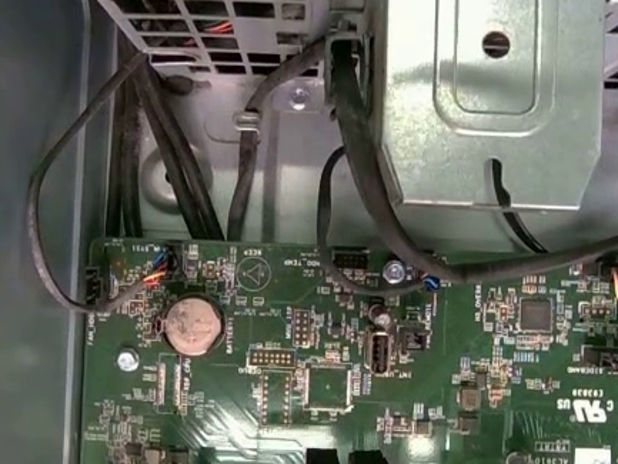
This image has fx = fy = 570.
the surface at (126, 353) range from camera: 200 millimetres
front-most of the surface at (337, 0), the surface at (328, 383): the surface at (337, 0)
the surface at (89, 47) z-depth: 195 millimetres
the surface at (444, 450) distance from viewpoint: 202 millimetres
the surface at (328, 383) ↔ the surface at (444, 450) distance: 48 millimetres
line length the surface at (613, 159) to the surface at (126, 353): 197 millimetres
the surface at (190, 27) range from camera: 168 millimetres
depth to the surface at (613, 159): 220 millimetres
